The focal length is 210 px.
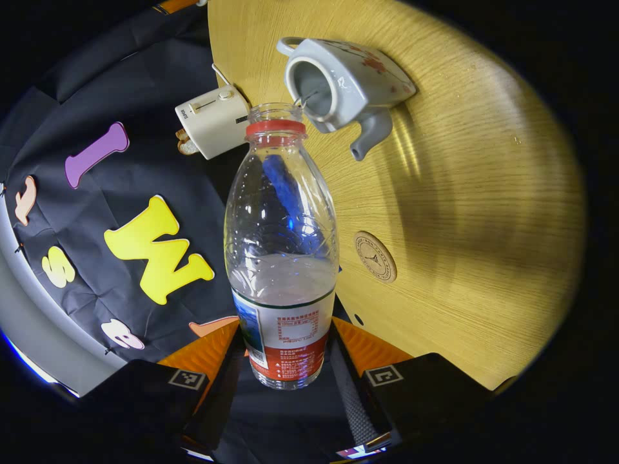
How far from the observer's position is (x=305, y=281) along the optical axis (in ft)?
0.287

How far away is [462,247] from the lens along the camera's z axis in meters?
0.156

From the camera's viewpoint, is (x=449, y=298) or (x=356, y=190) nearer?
(x=449, y=298)

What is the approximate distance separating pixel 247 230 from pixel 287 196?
24mm

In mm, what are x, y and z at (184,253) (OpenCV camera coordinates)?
(-384, 75, 547)

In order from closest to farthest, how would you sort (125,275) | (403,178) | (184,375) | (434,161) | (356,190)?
(184,375), (434,161), (403,178), (356,190), (125,275)

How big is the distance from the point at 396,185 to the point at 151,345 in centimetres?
108.2

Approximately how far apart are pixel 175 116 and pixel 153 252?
52.1 centimetres

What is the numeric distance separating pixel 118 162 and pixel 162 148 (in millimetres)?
180

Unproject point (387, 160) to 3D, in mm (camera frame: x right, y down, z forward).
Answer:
(82, -82, 190)

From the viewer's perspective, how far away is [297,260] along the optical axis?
0.087 meters

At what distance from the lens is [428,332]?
27.6 cm

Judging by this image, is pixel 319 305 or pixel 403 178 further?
pixel 403 178

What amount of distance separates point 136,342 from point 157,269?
52.6 cm

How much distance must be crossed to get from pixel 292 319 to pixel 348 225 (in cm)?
30.1

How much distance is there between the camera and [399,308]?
0.351 meters

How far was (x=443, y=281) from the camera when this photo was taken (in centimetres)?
20.5

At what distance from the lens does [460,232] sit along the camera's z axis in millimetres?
152

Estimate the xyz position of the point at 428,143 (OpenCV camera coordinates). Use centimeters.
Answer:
(9.8, -8.1, 13.2)

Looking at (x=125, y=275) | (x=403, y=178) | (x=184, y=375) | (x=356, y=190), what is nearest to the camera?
(x=184, y=375)

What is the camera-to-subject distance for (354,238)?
37.5cm

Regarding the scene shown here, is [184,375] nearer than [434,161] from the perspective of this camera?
Yes

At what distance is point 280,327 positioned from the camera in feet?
0.290
